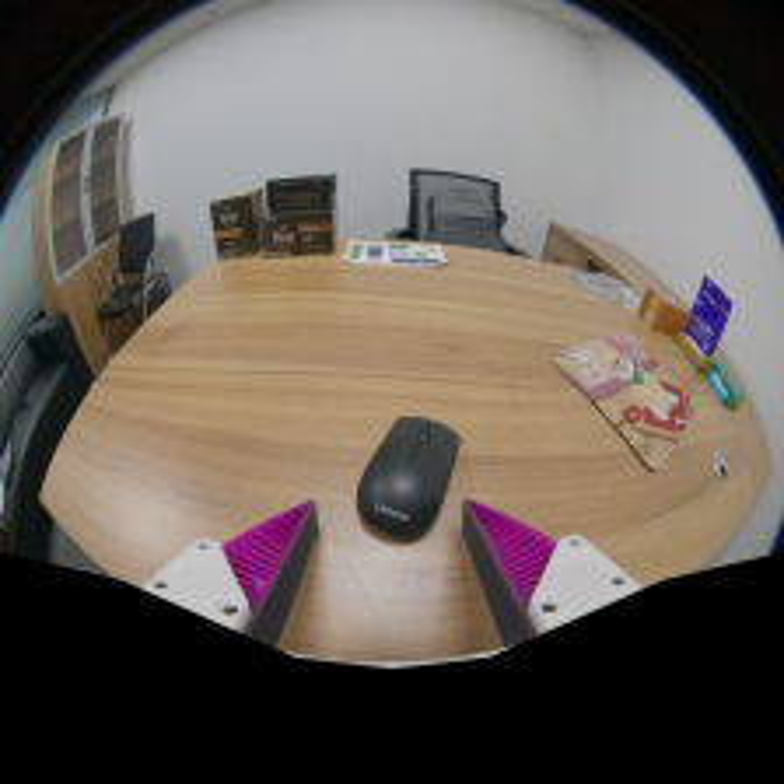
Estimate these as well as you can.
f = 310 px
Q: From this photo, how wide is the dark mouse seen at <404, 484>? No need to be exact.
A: around 0.05 m
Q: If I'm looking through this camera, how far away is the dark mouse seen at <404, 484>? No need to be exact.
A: around 0.20 m
